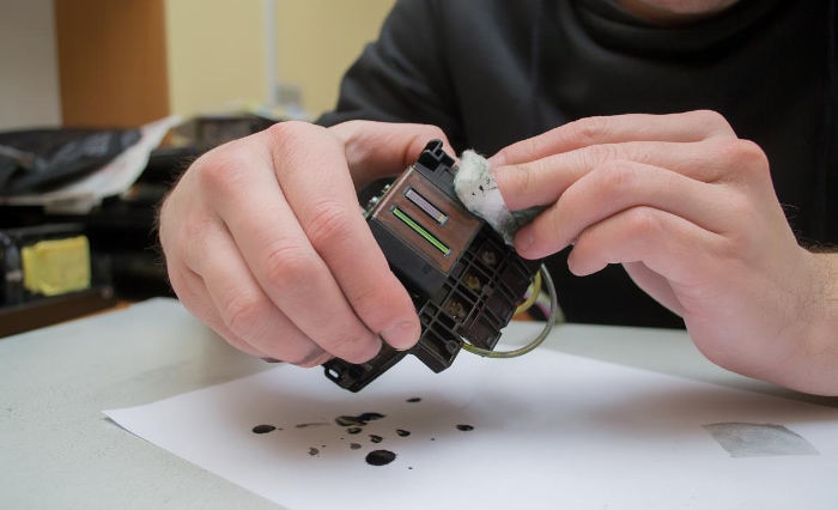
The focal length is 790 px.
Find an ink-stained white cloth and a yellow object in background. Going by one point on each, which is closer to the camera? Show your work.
Ink-stained white cloth: pixel (487, 196), depth ~ 31.1 cm
Yellow object in background: pixel (56, 266), depth ~ 57.1 cm
Depths: 31.1 < 57.1
Closer: ink-stained white cloth
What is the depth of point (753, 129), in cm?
49.5
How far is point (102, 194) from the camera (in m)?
0.652
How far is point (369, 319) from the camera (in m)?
0.287
